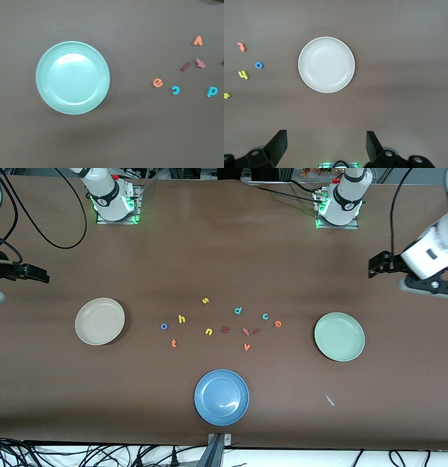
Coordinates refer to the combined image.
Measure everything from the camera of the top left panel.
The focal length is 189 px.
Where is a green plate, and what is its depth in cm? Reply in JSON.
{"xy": [73, 78], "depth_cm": 52.7}
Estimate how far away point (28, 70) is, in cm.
52.3
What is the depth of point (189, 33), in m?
0.521
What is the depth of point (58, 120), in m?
0.558
